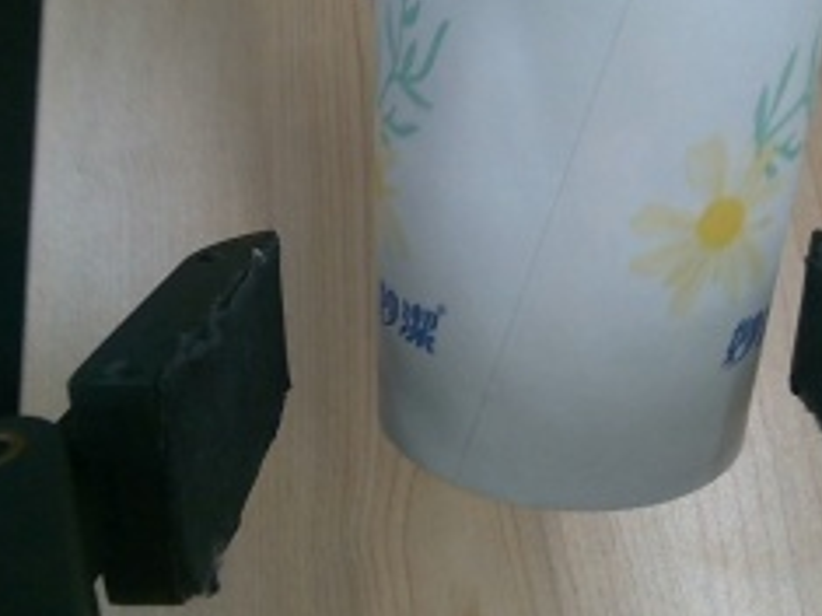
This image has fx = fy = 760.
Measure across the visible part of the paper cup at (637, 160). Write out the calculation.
True span ≈ 5.1 cm
Opposite edges: (379, 160), (799, 160)
Span in pixels = 799 - 379 = 420 px
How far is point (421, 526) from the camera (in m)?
0.175
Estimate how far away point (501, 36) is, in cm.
8.1
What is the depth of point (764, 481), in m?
0.179
